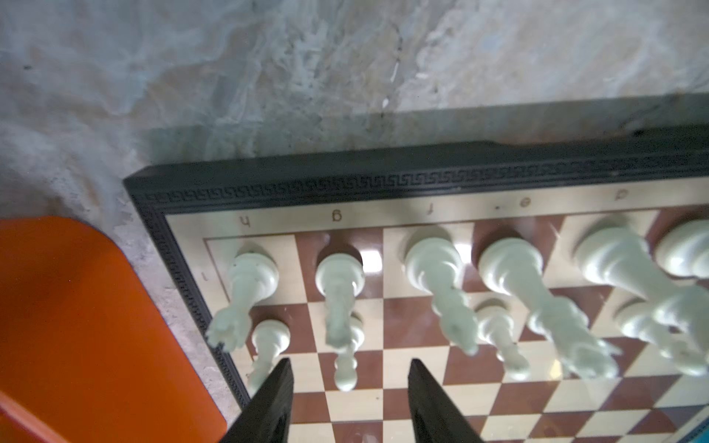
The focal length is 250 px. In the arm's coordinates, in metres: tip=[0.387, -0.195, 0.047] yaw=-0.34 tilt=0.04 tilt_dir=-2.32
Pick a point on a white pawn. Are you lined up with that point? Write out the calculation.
White pawn: at (346, 379)
Where the gripper would land: (347, 335)
Error right in the image ≈ 0.000 m
Error up in the image ≈ 0.007 m (measured in the arm's xy plane; from this camera angle, the point appears below the landing spot)
Image right, in the arm's axes = (cos(yaw), sin(yaw)) = (cos(-0.34), sin(-0.34)) = (0.943, -0.333)
Image up, in the arm's axes = (-sin(yaw), cos(yaw)) = (0.333, 0.943)
Move = error right × image right + error up × image up = 0.000 × (0.943, -0.333) + 0.007 × (0.333, 0.943) = (0.002, 0.007) m
New position = tip + move = (0.387, -0.195) + (0.002, 0.007) = (0.389, -0.188) m
Length of the move = √(0.002² + 0.007²) = 0.007 m
Lined up (within 0.02 m)? 0.007 < 0.02, so yes
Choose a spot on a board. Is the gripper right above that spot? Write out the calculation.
Board: at (292, 220)
Where the gripper would land: (347, 335)
Error right in the image ≈ -0.018 m
Error up in the image ≈ 0.051 m
Image right, in the arm's axes = (cos(yaw), sin(yaw)) = (cos(-0.34), sin(-0.34)) = (0.943, -0.333)
Image up, in the arm's axes = (-sin(yaw), cos(yaw)) = (0.333, 0.943)
Move = error right × image right + error up × image up = -0.018 × (0.943, -0.333) + 0.051 × (0.333, 0.943) = (0.000, 0.054) m
New position = tip + move = (0.387, -0.195) + (0.000, 0.054) = (0.387, -0.141) m
Length of the move = √(0.000² + 0.054²) = 0.054 m
Lined up (within 0.02 m)? 0.054 ≥ 0.02, so no
